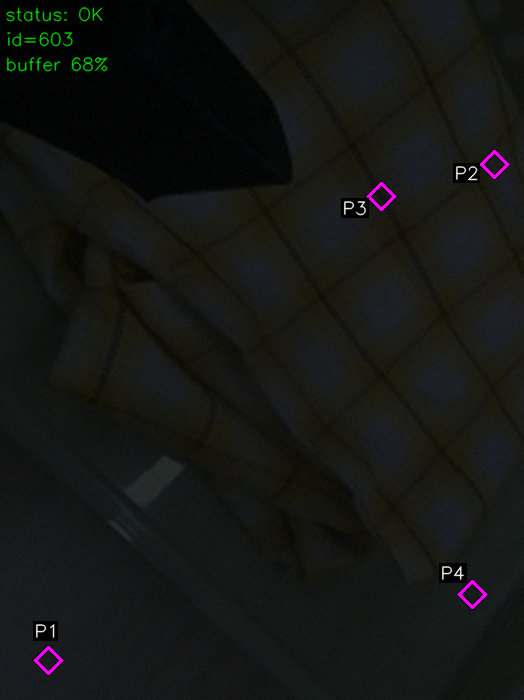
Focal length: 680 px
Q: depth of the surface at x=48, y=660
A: 190 millimeters.
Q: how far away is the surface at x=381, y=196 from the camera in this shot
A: 196 millimeters.
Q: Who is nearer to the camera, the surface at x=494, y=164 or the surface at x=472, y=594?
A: The surface at x=494, y=164.
